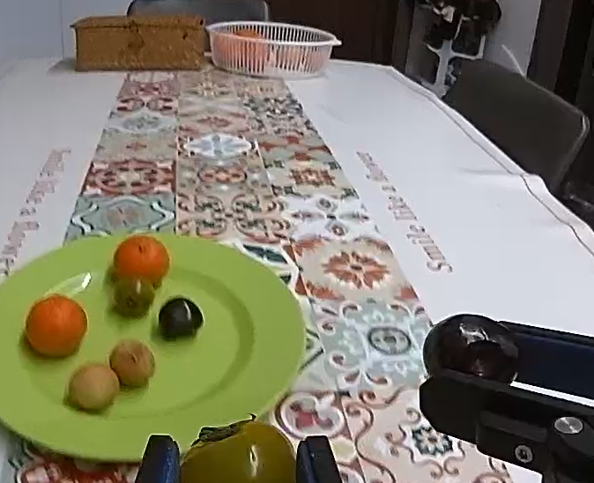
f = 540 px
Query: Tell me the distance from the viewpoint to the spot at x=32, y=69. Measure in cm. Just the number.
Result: 100.7
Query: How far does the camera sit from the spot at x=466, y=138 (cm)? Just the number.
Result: 82.5
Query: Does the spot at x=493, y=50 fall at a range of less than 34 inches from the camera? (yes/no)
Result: No.
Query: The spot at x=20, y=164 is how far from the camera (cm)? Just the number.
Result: 58.0
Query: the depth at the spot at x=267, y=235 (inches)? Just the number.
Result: 19.0
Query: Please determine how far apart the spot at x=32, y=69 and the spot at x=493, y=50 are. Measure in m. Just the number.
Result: 1.807
